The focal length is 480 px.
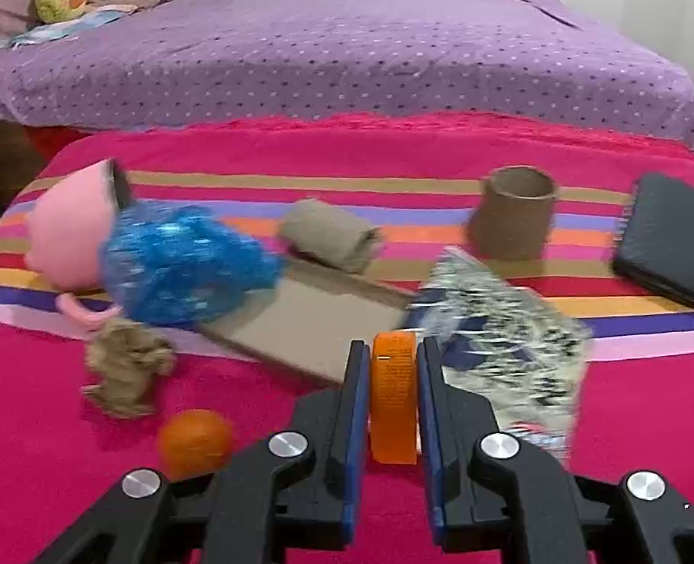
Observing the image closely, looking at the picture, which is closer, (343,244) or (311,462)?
(311,462)

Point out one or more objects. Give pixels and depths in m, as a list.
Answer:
- purple bed (314, 64): 0.899 m
- blue foil wad (177, 263): 0.230 m
- orange bottle (393, 403): 0.116 m

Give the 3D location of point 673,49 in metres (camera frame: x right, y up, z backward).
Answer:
(1.708, 1.200, -1.852)

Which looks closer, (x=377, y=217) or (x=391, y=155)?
(x=377, y=217)

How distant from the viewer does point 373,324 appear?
0.860 ft

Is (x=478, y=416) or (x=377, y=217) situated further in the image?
(x=377, y=217)

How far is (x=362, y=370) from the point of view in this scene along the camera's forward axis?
0.349 ft

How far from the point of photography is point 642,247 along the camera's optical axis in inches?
11.12

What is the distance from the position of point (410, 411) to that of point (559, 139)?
0.389 meters

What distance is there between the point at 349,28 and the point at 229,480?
1.127 m

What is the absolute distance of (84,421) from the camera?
0.209 meters

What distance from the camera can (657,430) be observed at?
0.637 ft

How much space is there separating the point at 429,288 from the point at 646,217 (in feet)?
0.656

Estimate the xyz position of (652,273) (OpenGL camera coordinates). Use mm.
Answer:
(200, 2, -267)

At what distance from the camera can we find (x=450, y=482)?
7.4 cm

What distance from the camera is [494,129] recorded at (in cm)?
42.2

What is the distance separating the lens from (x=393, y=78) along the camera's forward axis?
90.0cm

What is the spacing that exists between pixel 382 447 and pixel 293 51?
3.122 feet
